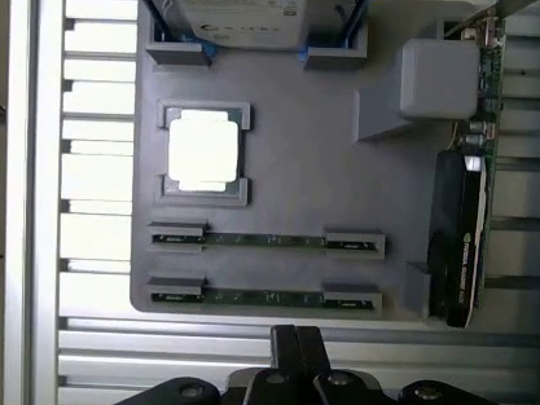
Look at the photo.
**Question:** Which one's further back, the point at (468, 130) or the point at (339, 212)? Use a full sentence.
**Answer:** Of the point at (468, 130) and the point at (339, 212), the one sitting further away is the point at (339, 212).

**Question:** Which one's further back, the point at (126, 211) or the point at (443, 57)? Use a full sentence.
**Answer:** Of the point at (126, 211) and the point at (443, 57), the one sitting further away is the point at (126, 211).

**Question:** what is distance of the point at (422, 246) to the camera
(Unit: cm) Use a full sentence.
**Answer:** In this image, the depth of the point at (422, 246) is roughly 32.9 cm.

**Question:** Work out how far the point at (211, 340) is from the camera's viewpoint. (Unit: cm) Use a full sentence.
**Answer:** The camera is separated from the point at (211, 340) by 34.1 cm.

